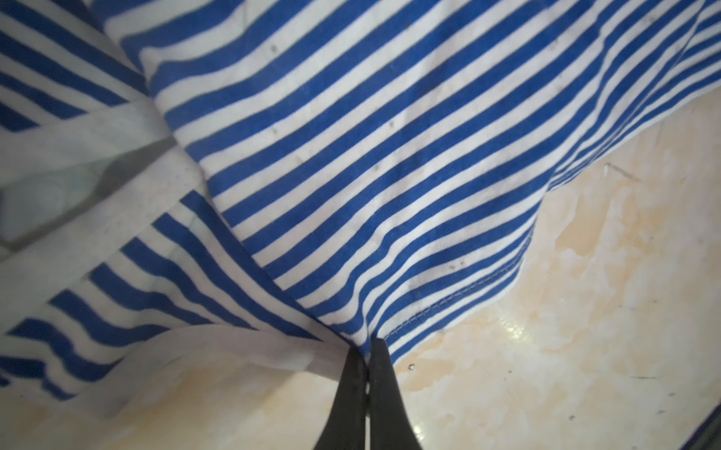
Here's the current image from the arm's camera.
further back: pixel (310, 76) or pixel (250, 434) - pixel (250, 434)
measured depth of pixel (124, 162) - 7.5 cm
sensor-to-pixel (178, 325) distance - 8.7 cm
